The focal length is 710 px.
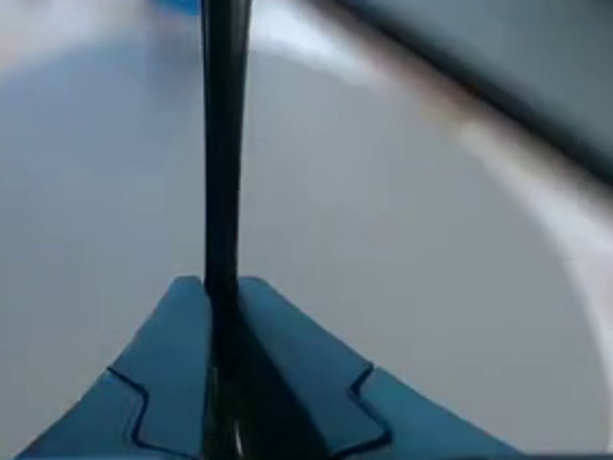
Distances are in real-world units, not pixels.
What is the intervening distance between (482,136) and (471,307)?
0.151 m

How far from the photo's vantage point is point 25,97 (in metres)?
0.403

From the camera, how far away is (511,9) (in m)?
2.461

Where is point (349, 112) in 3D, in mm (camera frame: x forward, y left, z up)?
(478, -26, 77)

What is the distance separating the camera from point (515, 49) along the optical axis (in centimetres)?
230.5

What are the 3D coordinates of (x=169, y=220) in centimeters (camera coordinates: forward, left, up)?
(37.4, 7.3, 0.5)

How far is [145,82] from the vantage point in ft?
1.451

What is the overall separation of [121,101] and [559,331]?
0.904 ft

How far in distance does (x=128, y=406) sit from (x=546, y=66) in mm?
2381

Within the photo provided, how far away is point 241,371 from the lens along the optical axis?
93 mm

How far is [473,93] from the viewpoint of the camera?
0.528 m

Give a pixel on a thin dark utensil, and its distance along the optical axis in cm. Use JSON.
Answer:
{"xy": [224, 69], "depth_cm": 9.6}

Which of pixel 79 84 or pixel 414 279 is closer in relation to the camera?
pixel 414 279

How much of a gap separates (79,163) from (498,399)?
244mm

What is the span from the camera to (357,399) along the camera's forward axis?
7.1 cm

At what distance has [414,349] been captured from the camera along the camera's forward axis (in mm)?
367

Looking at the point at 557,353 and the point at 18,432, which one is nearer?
the point at 18,432

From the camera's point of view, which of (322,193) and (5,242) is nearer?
(5,242)
